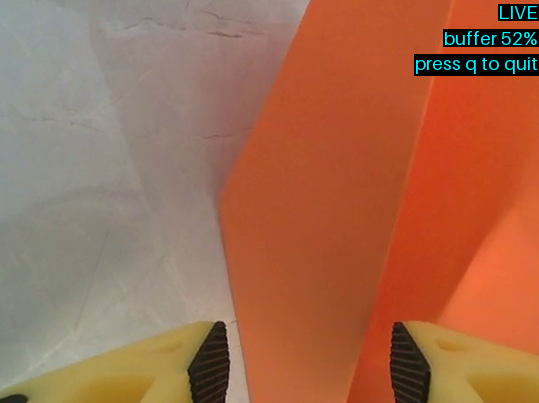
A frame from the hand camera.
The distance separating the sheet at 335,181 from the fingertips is 35 millimeters.
